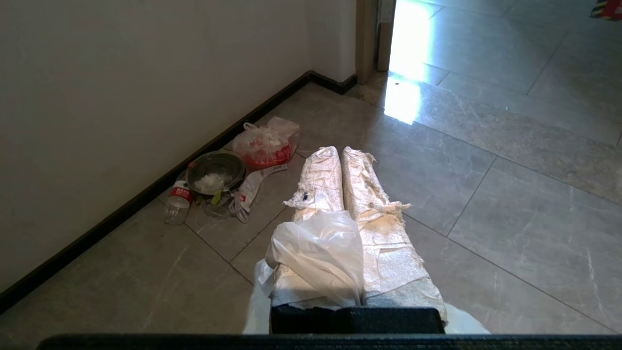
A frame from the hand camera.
Prompt: What's the camera's distance to pixel <570, 111>? I need it in centimetres. Tell me briefly.
Response: The depth is 112.5 cm.

Prompt: What's the camera's distance to pixel <244, 52>? I need it in centimetres. Tell me briefly.
Response: The camera is 103.8 cm from pixel <244, 52>.

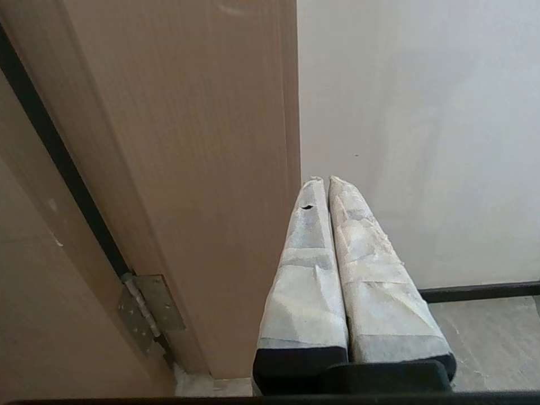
Prompt: What's the camera's distance to pixel <329, 68>? I need it in centimetres. Tell me briefly.
Response: The depth is 50.1 cm.

Prompt: What's the camera's distance to pixel <140, 150>? I need it in centimetres. Tell me briefly.
Response: The camera is 40.5 cm from pixel <140, 150>.

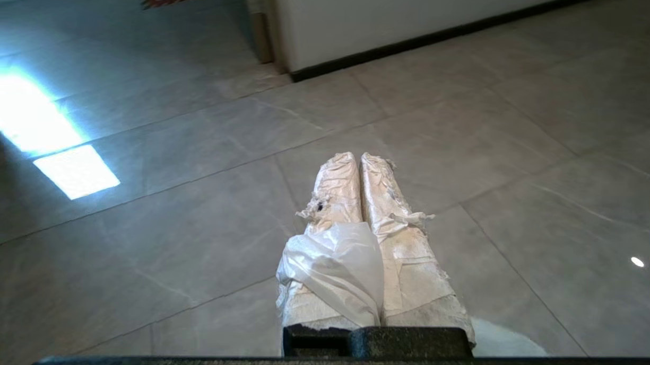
Prompt: What's the camera's distance to pixel <155, 122>? I need it in centimetres. Tell me briefly.
Response: The depth is 129.2 cm.

Prompt: What's the camera's distance to pixel <146, 193>? I need it in centimetres. Tell me briefly.
Response: The camera is 105.1 cm from pixel <146, 193>.

